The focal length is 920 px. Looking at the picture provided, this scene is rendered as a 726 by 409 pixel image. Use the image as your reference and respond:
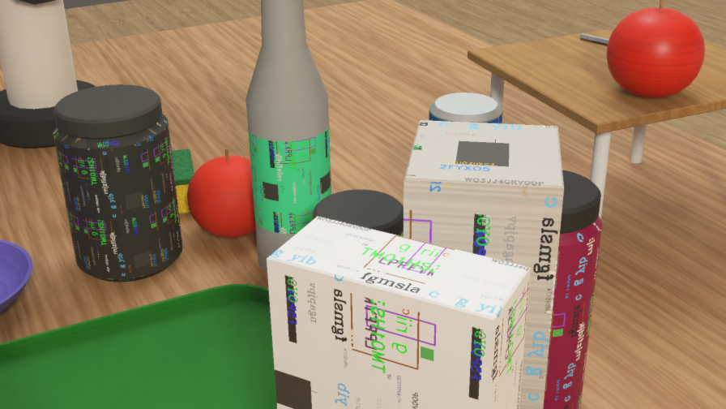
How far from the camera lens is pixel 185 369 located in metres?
0.604

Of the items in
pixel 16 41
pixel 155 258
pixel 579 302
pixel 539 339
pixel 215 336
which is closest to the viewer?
pixel 539 339

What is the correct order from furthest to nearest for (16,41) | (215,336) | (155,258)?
(16,41) → (155,258) → (215,336)

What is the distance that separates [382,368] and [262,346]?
271mm

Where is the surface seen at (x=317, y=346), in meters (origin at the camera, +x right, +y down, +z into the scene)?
(-0.019, 0.058, 0.379)

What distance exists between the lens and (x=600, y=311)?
0.663m

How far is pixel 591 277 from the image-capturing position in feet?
1.686

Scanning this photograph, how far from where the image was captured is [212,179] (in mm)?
732

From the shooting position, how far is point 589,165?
34.80 inches

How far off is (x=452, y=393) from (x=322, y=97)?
1.131ft

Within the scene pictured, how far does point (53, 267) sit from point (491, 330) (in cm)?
49.1

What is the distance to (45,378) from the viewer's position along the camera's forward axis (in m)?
0.597

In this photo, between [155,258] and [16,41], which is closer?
[155,258]

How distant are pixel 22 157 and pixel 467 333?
70.2 cm

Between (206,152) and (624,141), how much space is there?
42.4cm

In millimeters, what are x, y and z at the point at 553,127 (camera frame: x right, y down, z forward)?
(94, -38, 455)

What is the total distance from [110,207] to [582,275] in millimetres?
350

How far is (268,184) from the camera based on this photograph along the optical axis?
0.675 meters

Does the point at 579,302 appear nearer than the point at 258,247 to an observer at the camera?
Yes

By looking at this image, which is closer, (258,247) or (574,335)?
(574,335)

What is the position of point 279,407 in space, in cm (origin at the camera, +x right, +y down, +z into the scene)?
(-3.7, 9.0, 40.6)

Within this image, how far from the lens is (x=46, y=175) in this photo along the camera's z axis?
88.2cm

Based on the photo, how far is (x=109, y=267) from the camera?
695mm
